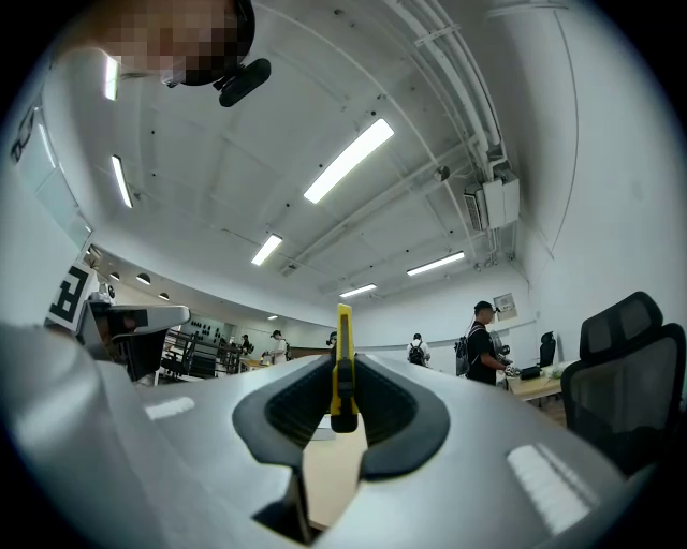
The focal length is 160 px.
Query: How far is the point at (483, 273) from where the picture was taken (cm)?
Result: 352.7cm.
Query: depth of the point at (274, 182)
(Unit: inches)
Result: 100.0in.
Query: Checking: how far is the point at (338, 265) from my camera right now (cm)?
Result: 461.5cm.
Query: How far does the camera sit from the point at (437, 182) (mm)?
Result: 2111mm.
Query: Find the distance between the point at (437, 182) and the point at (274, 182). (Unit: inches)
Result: 107.4in.
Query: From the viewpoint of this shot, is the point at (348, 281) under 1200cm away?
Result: Yep.
